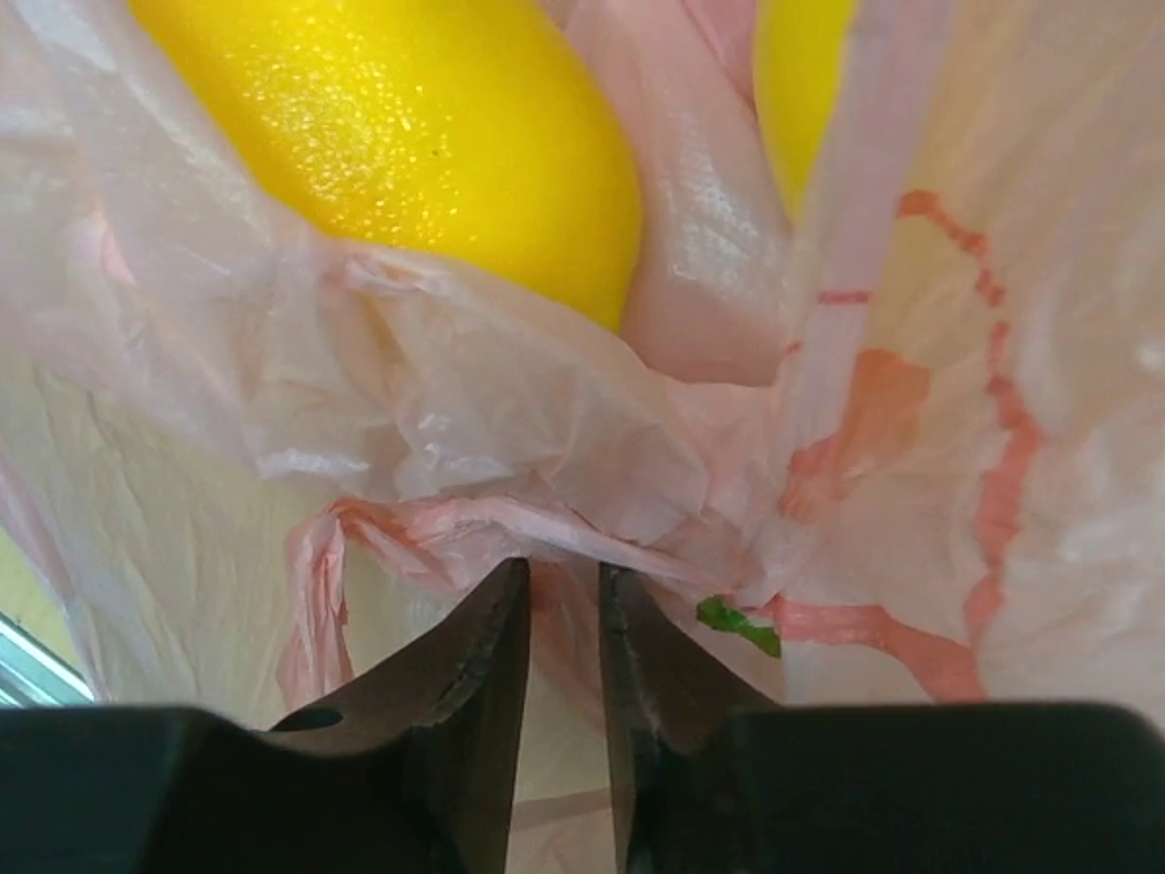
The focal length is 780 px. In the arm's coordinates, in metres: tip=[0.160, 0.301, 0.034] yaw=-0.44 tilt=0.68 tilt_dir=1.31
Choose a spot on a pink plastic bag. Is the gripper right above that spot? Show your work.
Pink plastic bag: pixel (906, 425)
Spot straight below the gripper: (567, 567)
Offset right in the image ≈ 0.066 m
Offset up in the image ≈ 0.027 m
Image right, in the arm's axes = (cos(yaw), sin(yaw)) = (cos(-0.44), sin(-0.44)) = (0.905, -0.426)
Image up, in the arm's axes = (-sin(yaw), cos(yaw)) = (0.426, 0.905)
Move = offset right × image right + offset up × image up = 0.066 × (0.905, -0.426) + 0.027 × (0.426, 0.905) = (0.071, -0.004) m
Target = tip + move = (0.160, 0.301) + (0.071, -0.004) = (0.231, 0.297) m
Length of the move = √(0.071² + (-0.004)²) = 0.071 m
Lined up (within 0.02 m)? 0.071 ≥ 0.02, so no
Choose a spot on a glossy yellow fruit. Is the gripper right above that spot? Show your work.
Glossy yellow fruit: pixel (802, 34)
Spot straight below the gripper: (567, 567)
Offset right in the image ≈ 0.042 m
Offset up in the image ≈ 0.093 m
Image right, in the arm's axes = (cos(yaw), sin(yaw)) = (cos(-0.44), sin(-0.44)) = (0.905, -0.426)
Image up, in the arm's axes = (-sin(yaw), cos(yaw)) = (0.426, 0.905)
Move = offset right × image right + offset up × image up = 0.042 × (0.905, -0.426) + 0.093 × (0.426, 0.905) = (0.078, 0.066) m
Target = tip + move = (0.160, 0.301) + (0.078, 0.066) = (0.238, 0.367) m
Length of the move = √(0.078² + 0.066²) = 0.102 m
Lined up (within 0.02 m)? 0.102 ≥ 0.02, so no
